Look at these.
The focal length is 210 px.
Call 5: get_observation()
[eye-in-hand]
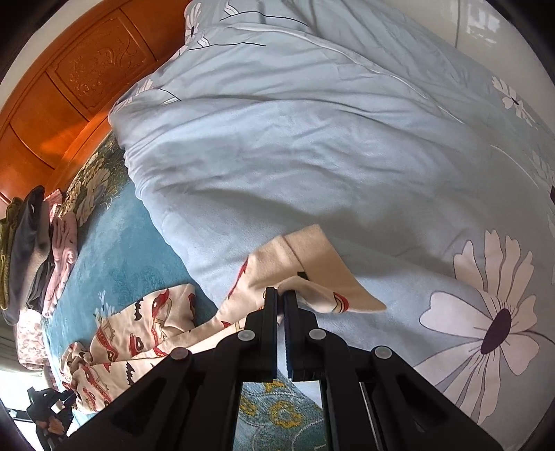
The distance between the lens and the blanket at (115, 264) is three hundred thirty millimetres.
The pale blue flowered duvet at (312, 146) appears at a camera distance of two hundred thirty-three millimetres.
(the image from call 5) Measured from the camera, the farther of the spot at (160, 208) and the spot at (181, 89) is the spot at (181, 89).
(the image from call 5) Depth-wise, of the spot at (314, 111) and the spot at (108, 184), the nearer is the spot at (314, 111).
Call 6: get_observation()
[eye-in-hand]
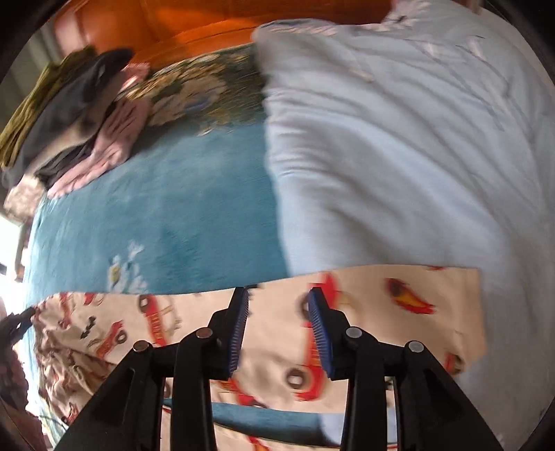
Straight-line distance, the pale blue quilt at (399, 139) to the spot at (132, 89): eight hundred ten millimetres.
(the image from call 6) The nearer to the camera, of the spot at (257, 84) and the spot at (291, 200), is the spot at (291, 200).
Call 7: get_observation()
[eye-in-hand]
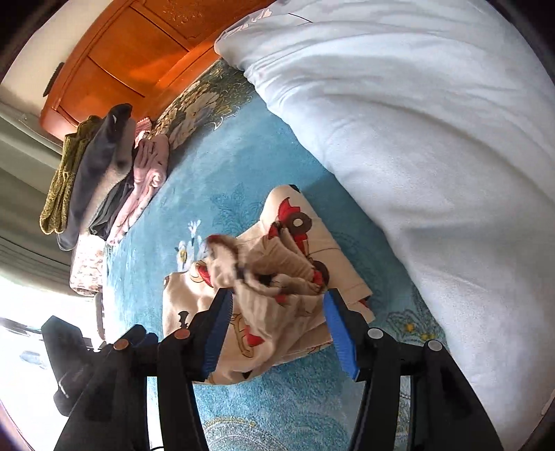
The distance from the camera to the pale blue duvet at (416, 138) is one hundred thirty-one millimetres.
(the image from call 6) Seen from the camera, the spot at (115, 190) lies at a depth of two hundred ninety-seven millimetres.
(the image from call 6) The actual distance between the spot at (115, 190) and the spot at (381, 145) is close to four hundred twenty-five millimetres.
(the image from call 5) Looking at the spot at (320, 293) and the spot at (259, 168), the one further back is the spot at (259, 168).
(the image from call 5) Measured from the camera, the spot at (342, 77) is two hundred forty-six millimetres away.
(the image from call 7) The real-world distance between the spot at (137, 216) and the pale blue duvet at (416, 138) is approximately five hundred eighty-six millimetres.
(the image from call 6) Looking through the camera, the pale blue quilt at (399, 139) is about one hundred ninety-six millimetres away.
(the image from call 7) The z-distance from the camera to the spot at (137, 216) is four hundred sixty-eight millimetres.
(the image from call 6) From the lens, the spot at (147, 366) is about fifty-four millimetres away.
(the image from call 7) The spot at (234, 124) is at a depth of three hundred sixty-six millimetres.
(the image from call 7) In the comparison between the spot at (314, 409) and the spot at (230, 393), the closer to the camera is the spot at (314, 409).
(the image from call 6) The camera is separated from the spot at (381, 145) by two hundred six millimetres.
